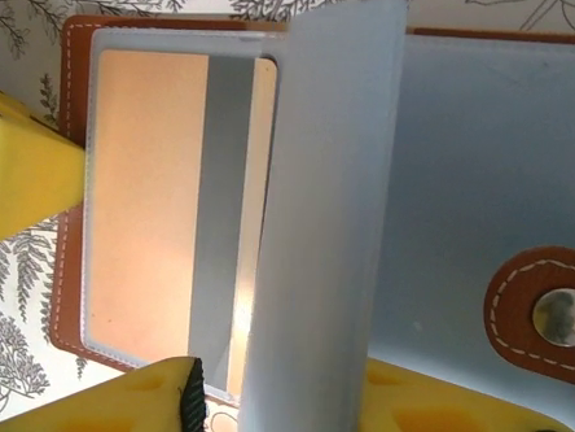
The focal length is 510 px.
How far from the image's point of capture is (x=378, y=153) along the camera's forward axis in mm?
72

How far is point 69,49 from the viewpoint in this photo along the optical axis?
0.459 ft

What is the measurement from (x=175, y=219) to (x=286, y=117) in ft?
0.145

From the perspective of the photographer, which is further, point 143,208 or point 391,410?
point 143,208

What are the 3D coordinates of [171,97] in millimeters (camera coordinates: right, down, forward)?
(-30, -30, 126)

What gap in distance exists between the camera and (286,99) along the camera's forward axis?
0.109 meters

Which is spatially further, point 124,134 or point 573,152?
point 124,134

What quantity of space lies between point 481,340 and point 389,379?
41 millimetres

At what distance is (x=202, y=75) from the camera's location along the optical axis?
122 millimetres

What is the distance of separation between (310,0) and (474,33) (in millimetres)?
38

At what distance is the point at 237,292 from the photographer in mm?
129

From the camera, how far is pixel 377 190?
0.073 m

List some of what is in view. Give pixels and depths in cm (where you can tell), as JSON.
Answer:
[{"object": "pale blue leaf", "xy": [319, 264]}, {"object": "tan card", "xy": [144, 200], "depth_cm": 13.6}]

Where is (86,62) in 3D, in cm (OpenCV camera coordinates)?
(-5.7, -4.3, 13.7)

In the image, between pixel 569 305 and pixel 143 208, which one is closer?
pixel 569 305

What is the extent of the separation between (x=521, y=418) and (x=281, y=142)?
68 mm

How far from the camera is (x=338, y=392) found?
2.98 inches

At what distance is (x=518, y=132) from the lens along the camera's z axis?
10.3 cm
